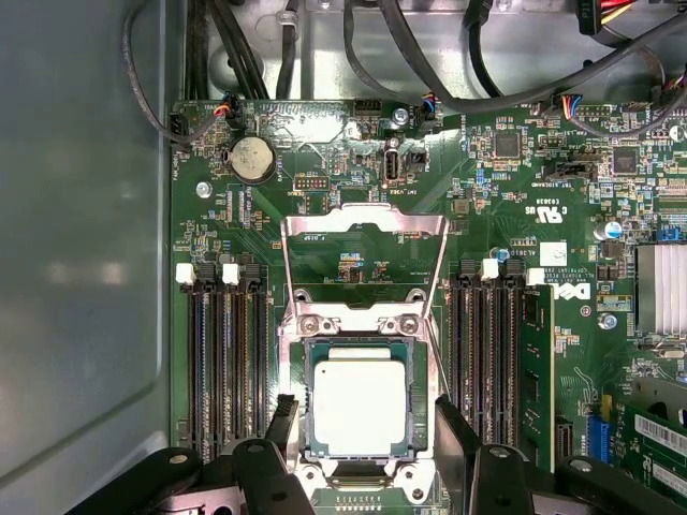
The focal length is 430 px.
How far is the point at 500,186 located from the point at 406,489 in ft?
0.505

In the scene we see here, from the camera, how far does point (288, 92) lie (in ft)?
0.730

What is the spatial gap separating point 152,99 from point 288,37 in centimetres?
7.9

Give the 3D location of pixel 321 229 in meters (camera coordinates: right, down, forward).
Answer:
(-0.009, -0.017, 0.201)

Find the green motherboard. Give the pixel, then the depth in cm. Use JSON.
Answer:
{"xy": [323, 161], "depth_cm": 20.6}

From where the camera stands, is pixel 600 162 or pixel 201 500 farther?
pixel 600 162

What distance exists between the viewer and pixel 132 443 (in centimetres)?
17.2

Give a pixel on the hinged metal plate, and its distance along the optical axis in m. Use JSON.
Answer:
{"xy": [365, 214], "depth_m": 0.204}

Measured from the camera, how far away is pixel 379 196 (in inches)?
8.14

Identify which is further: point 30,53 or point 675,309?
point 675,309

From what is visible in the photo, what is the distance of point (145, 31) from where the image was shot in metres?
0.182

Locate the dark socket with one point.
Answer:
(306, 408)

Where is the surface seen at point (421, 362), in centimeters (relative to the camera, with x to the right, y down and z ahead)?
(3.8, 4.6, 20.4)

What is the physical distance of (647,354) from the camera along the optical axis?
20.6 centimetres

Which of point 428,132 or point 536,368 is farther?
point 428,132

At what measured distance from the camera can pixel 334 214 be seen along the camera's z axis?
0.629 ft

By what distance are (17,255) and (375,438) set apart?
0.519 ft

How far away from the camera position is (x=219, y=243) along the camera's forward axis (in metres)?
0.205

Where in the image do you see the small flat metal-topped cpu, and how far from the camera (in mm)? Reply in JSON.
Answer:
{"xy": [360, 406], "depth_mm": 198}

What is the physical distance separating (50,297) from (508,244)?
0.614 feet

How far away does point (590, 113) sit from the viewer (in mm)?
208
